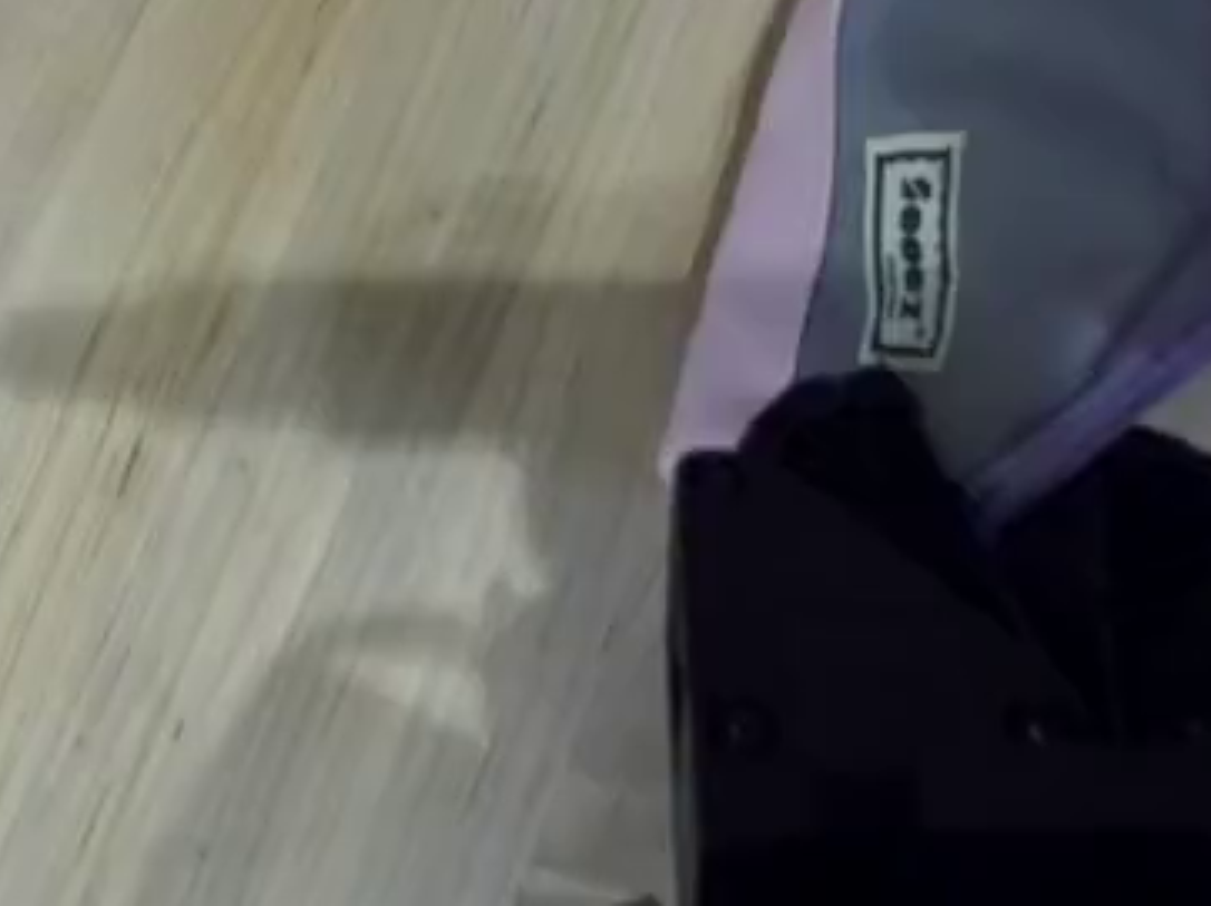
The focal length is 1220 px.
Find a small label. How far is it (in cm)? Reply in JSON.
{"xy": [914, 158], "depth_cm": 18.7}
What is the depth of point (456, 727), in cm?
23.7
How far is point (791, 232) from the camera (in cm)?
25.1
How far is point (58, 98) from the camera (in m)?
0.241
